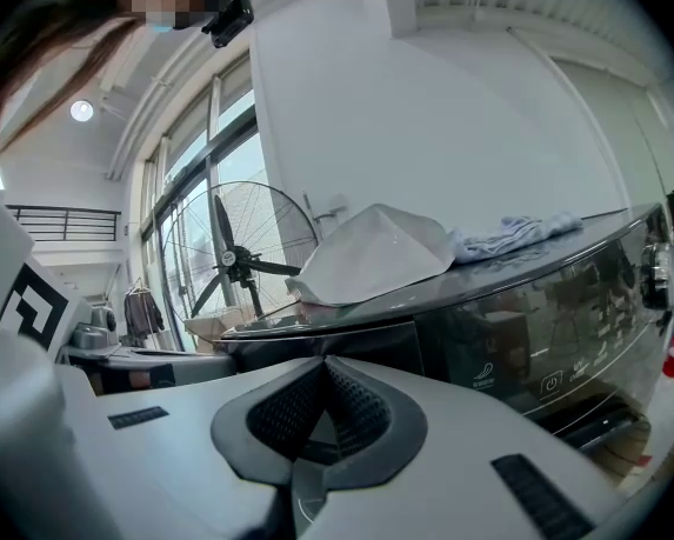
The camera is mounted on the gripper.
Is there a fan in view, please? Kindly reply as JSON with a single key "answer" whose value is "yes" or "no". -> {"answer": "yes"}
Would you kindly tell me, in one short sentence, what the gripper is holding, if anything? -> The gripper does not appear to be holding anything.
Determine the distance from the spot at pixel (280, 371) to the point at pixel (368, 340). A rough figure will do. -> About 52 millimetres.
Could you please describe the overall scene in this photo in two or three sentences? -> This is a wide-angle view of a bright indoor space with white walls and tall windows. A glossy dark appliance with white icons on its front stands ahead, with a pale, translucent-looking item and a bluish cloth on top. A large black fan stands near the windows, and a railing and some hanging clothes can be seen on the left.
